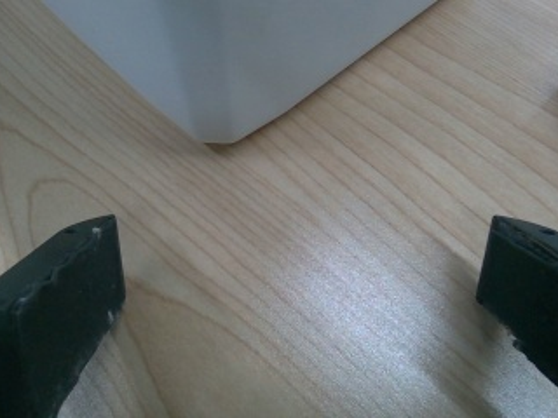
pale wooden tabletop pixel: (316, 262)
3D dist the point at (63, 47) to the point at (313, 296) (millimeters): 128
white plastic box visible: YES
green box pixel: no green box visible
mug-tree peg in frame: NO
